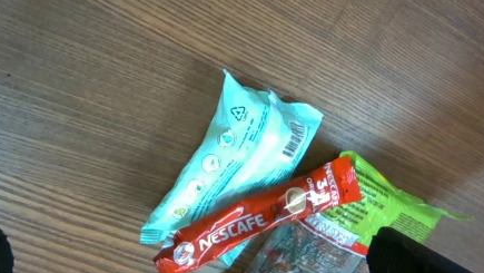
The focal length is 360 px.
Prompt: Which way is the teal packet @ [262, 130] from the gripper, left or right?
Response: right

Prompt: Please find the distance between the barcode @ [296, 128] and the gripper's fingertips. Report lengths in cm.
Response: 16.4

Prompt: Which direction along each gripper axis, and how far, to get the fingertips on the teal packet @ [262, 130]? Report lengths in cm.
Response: right: 4.4 / down: 3.3 / forward: 12.9

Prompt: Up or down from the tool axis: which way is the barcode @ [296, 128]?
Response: down

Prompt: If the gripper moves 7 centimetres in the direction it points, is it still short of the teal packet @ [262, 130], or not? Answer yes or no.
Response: Yes

